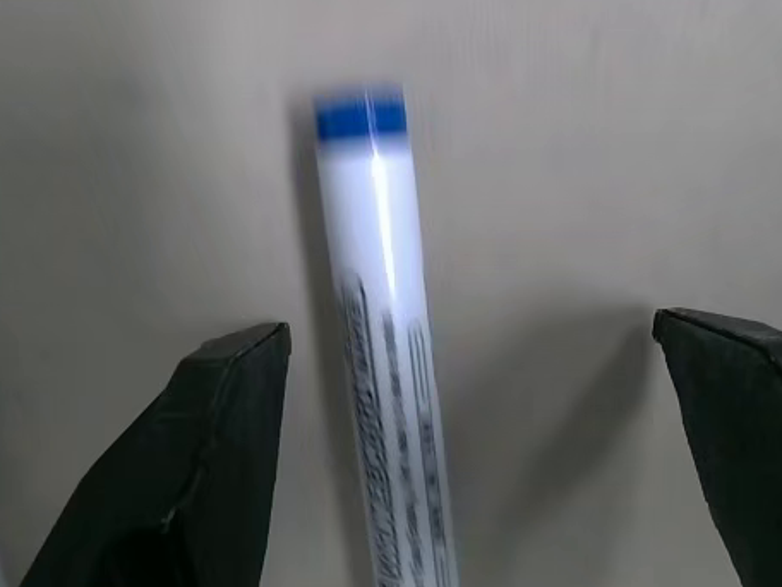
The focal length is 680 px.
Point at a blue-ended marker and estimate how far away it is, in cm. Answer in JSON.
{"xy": [386, 381], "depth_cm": 10.1}
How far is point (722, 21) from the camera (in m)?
0.101
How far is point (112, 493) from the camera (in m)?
0.063
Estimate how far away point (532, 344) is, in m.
0.110
